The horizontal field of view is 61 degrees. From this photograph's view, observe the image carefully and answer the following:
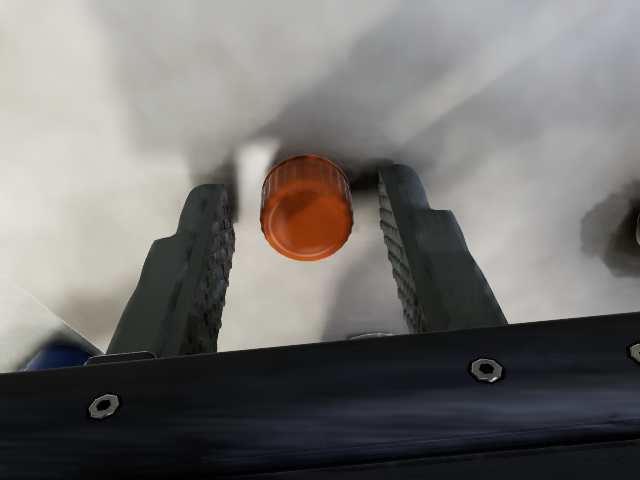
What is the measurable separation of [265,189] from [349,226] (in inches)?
1.05

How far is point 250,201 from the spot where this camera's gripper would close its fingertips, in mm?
18

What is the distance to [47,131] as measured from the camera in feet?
0.506

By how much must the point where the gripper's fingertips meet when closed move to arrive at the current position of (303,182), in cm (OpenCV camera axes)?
(0.0, -0.5, -1.6)

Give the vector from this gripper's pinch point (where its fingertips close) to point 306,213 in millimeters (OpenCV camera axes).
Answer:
(1, 4, -12)

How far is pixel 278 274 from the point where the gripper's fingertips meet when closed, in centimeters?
3.2

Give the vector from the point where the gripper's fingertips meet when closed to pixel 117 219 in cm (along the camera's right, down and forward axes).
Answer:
(-5.9, 0.4, 0.7)

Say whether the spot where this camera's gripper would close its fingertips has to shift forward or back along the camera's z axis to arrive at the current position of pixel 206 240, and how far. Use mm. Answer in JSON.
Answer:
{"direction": "back", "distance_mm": 32}

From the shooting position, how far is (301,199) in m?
0.149

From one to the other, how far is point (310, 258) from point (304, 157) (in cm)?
3.0

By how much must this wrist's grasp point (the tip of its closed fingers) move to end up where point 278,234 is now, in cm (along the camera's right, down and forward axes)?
(-0.7, 0.9, -0.9)

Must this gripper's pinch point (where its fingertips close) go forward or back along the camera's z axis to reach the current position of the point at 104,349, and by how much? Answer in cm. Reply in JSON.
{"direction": "forward", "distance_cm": 3.6}

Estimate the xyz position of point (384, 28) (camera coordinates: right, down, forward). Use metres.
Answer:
(0.017, -0.056, 0.142)

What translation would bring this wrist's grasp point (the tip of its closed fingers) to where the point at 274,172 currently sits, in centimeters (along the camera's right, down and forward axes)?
(-0.9, -0.9, -0.4)

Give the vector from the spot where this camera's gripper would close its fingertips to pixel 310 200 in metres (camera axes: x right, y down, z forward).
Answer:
(0.002, 0.000, -0.014)

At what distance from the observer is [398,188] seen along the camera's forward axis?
0.144m

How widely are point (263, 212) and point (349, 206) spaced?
2.4 centimetres

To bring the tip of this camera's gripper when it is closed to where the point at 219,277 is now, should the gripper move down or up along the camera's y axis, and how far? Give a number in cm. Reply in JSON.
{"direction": "down", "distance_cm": 2.1}

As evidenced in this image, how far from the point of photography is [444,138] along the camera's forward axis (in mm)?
159

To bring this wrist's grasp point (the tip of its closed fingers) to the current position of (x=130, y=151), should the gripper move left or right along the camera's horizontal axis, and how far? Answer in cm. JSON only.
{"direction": "left", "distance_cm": 5.1}
